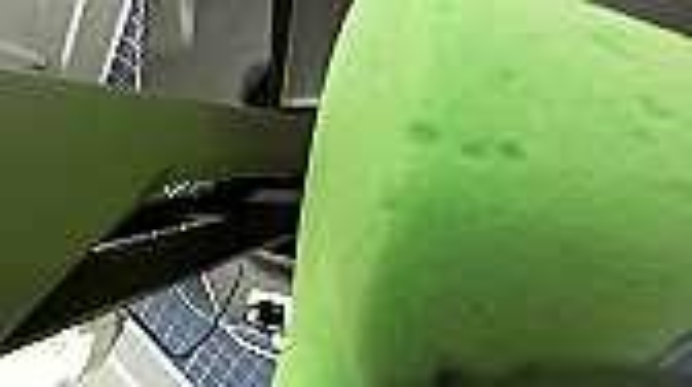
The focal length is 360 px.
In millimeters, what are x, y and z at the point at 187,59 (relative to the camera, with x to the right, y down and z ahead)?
(-202, -186, 486)

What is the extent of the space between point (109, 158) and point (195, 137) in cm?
3.2

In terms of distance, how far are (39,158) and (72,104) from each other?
15mm

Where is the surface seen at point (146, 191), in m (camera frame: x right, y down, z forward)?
(-0.060, -0.002, 0.113)

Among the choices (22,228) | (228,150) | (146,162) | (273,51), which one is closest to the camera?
(22,228)

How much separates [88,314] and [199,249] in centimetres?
4.8

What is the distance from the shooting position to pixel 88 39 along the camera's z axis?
896 mm

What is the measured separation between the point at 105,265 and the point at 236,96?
36.1 cm

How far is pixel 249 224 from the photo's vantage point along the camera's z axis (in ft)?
0.596

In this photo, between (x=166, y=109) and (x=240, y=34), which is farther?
(x=240, y=34)

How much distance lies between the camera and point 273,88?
1.438ft

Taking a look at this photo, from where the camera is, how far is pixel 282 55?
44.7cm

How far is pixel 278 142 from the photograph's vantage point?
176mm

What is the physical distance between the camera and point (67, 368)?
1.571ft

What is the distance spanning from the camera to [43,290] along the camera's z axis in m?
0.093

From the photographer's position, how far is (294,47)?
0.453m

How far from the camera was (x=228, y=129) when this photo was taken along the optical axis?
0.469ft

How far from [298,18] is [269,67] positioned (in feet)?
0.268

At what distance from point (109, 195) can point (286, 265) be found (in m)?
0.304

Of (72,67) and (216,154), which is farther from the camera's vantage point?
(72,67)

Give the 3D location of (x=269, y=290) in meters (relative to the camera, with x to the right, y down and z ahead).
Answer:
(-0.077, 0.108, 0.415)

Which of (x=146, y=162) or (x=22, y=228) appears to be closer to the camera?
(x=22, y=228)

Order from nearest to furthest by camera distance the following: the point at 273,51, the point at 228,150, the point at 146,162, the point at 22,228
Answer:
1. the point at 22,228
2. the point at 146,162
3. the point at 228,150
4. the point at 273,51
